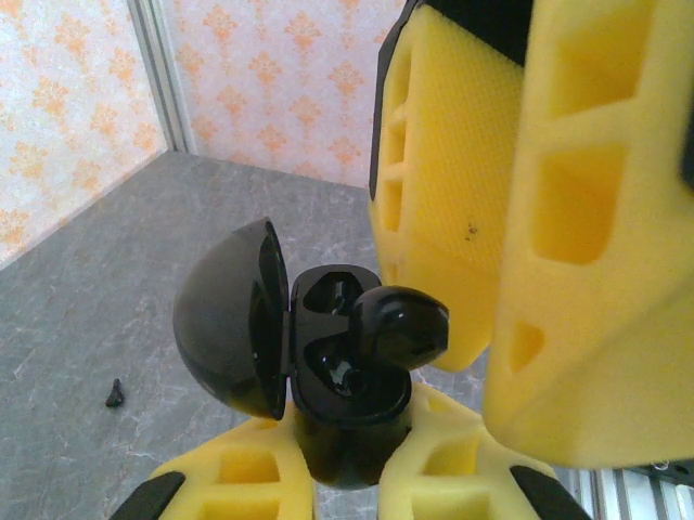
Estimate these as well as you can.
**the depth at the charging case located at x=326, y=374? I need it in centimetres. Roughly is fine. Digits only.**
7

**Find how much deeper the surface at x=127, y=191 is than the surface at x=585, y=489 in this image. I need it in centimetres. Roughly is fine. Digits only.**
33

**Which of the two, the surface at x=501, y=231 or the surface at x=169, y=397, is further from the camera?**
surface at x=169, y=397

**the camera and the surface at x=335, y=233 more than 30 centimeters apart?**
yes

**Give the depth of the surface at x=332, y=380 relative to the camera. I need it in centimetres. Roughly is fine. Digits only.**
7

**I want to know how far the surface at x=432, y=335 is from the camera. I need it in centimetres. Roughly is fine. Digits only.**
7

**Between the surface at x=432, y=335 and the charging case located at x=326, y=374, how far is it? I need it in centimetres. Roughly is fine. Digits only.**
2

